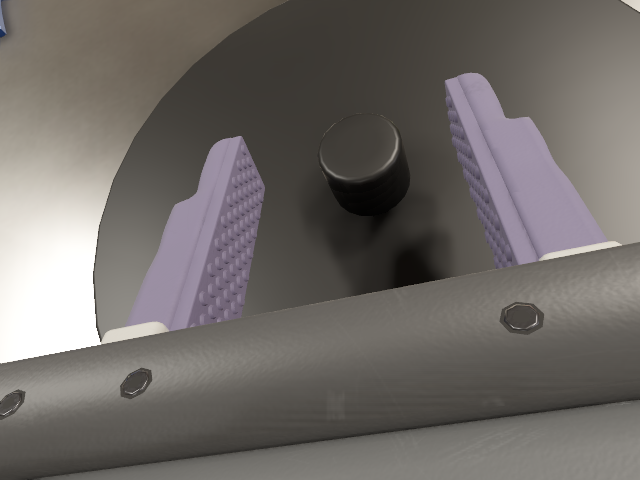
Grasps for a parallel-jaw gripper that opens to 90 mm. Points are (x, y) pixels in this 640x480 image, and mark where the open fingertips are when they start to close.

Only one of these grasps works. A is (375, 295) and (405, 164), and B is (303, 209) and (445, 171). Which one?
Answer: B

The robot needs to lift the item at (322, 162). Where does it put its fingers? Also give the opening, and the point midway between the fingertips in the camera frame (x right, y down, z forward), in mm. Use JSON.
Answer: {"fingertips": [[301, 200], [438, 149]], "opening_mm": 50, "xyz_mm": [17, -22, 175]}

